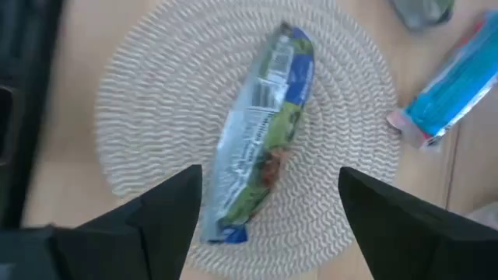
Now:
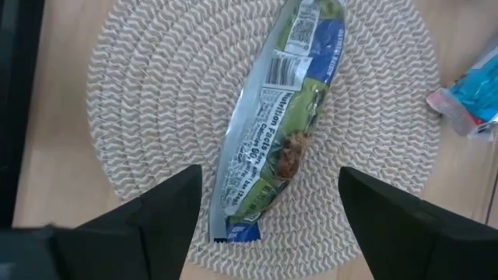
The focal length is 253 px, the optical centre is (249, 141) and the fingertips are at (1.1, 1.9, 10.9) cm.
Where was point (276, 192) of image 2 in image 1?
[260, 197]
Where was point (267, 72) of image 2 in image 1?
[251, 96]
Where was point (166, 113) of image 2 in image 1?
[165, 131]
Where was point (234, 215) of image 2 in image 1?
[225, 217]
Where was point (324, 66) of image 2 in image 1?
[298, 92]
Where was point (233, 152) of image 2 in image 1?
[223, 165]
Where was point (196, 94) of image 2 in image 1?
[191, 115]
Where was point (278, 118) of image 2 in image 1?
[261, 135]
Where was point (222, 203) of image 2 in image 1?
[214, 208]
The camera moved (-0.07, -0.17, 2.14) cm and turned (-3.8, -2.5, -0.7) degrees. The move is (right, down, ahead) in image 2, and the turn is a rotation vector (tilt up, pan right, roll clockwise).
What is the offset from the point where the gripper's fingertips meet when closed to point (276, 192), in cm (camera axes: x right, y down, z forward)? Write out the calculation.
Same point in image 1: (260, 197)
Lens distortion: small, but the shift is too small to rely on once the turn is undone
Depth ≈ 11.8 cm
Right of the camera = (x − centre x) × depth / focal length = (276 − 249) × 11.8 / 253 = 1.3 cm
Down from the camera = (y − centre y) × depth / focal length = (192 − 141) × 11.8 / 253 = 2.4 cm
From the fingertips = (right, down, depth) − fingertips = (1.3, 2.4, 11.8) − (1.1, 1.9, 10.9) = (0.2, 0.5, 0.9) cm
Between the fingers? maybe
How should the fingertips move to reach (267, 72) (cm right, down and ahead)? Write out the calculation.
Same point in image 1: (251, 96)
Lens distortion: small
Corrected for the turn = (251, 96) rotated by (3.8, 2.5, 0.7) degrees = (263, 78)
Parallax in y = 78 − 72 = 6 px, too small to triangulate
Depth ≈ 12.2 cm
Right of the camera = (x − centre x) × depth / focal length = (267 − 249) × 12.2 / 253 = 0.9 cm
Down from the camera = (y − centre y) × depth / focal length = (72 − 141) × 12.2 / 253 = -3.3 cm
From the fingertips = (right, down, depth) − fingertips = (0.9, -3.3, 12.2) − (1.1, 1.9, 10.9) = (-0.2, -5.2, 1.3) cm
Between the fingers? no
